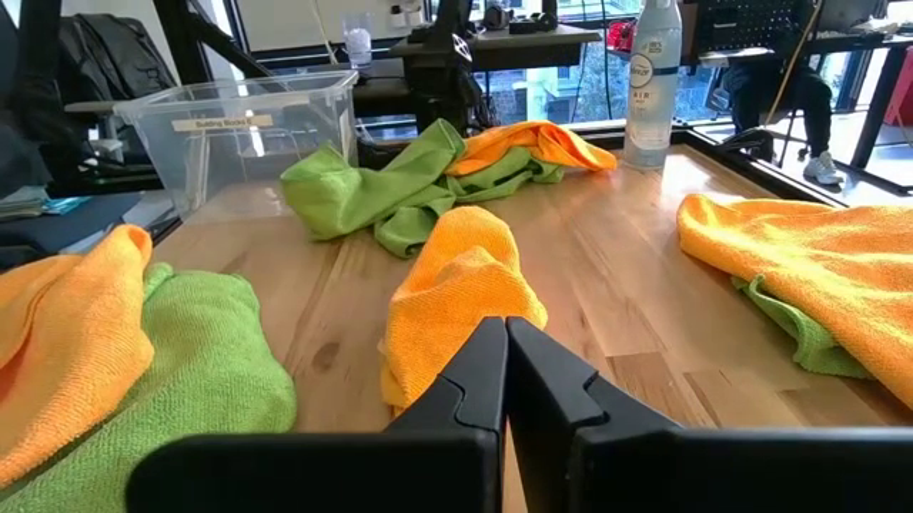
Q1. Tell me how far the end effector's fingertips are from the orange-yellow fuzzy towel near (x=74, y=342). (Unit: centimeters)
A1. approximately 27.0 cm

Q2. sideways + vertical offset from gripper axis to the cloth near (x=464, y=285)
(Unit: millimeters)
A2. left 12 mm and down 66 mm

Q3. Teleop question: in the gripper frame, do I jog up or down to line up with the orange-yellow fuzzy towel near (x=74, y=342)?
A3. down

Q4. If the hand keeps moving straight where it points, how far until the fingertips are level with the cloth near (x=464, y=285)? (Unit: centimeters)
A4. approximately 17.7 cm

